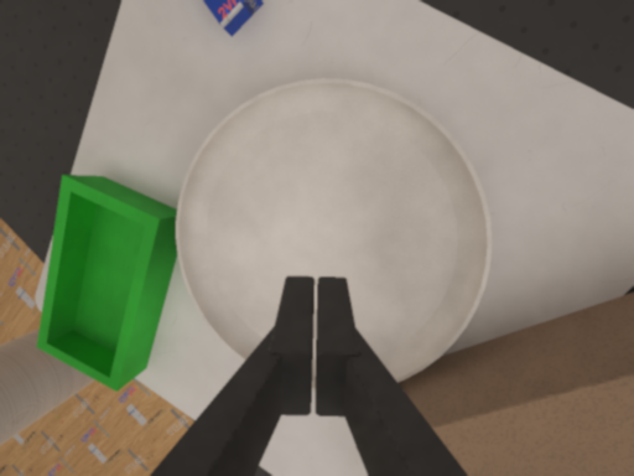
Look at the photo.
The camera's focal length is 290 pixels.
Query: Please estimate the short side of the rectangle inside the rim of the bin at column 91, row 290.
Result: Around 5.1 centimeters
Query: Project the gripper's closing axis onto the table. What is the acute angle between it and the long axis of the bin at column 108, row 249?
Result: Around 70°
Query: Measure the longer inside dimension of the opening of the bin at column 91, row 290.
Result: Around 10.6 centimeters
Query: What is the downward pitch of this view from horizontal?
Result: Around 74°
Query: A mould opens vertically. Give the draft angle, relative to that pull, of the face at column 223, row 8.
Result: Around 89°
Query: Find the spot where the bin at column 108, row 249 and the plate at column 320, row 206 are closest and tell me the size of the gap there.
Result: Around 0.5 centimeters
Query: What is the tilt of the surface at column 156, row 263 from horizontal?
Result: Around 90°
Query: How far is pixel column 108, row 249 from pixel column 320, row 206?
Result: Around 14.3 centimeters
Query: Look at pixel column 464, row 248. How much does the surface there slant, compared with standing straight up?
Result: Around 57°
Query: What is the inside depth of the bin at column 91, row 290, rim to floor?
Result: Around 1.8 centimeters
